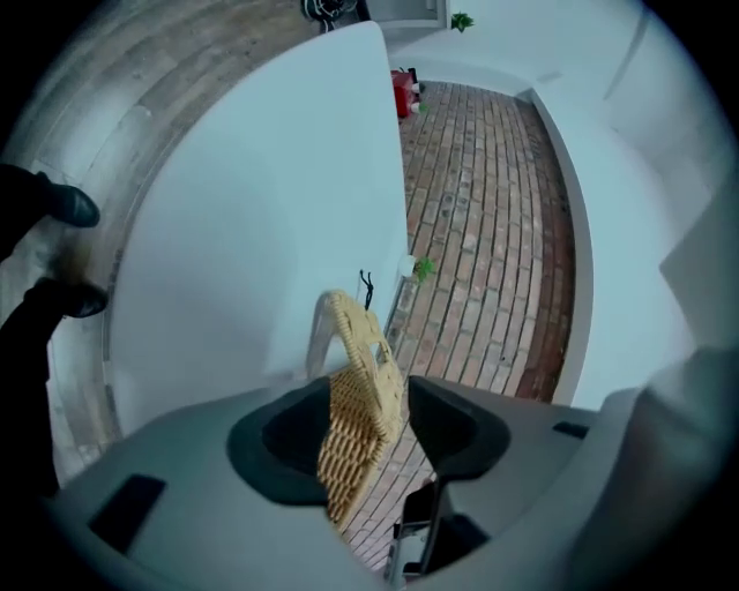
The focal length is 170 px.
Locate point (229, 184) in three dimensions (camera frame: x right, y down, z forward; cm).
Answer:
(-5.9, -4.5, 5.4)

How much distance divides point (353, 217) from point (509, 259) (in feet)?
2.135

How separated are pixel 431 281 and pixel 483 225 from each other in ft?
1.023

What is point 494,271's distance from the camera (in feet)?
1.777

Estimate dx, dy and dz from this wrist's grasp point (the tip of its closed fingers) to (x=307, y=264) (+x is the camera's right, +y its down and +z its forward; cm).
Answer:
(-5.3, -7.3, 1.2)

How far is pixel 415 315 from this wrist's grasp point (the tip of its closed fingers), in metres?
0.485

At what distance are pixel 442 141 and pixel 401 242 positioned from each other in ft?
2.462

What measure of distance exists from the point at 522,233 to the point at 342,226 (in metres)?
0.758

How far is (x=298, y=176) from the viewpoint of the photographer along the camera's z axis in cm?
8.7

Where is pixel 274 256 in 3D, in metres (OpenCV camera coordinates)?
(-0.055, -0.020, 0.092)

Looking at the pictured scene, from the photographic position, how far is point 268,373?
0.111 metres

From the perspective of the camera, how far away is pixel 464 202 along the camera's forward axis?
1.986 ft

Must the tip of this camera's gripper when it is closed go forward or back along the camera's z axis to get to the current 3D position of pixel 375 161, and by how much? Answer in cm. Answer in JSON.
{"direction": "forward", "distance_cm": 5.5}

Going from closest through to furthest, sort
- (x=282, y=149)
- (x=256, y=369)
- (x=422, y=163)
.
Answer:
(x=282, y=149)
(x=256, y=369)
(x=422, y=163)

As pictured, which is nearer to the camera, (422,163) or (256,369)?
(256,369)

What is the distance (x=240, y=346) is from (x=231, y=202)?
0.076 metres

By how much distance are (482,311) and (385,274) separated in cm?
40.3

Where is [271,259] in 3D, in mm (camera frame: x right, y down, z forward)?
(-56, -19, 91)

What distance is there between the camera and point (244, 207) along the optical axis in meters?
0.065

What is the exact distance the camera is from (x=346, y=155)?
0.119 m

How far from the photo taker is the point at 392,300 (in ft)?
1.885

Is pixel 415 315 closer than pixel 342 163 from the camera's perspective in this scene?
No

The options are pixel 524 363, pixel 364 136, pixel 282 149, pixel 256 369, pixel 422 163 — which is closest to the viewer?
pixel 282 149

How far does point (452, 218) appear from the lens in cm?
60.5

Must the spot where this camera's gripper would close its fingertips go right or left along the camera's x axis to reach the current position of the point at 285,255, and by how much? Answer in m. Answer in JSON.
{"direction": "left", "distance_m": 0.060}

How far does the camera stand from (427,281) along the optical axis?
1.916 ft
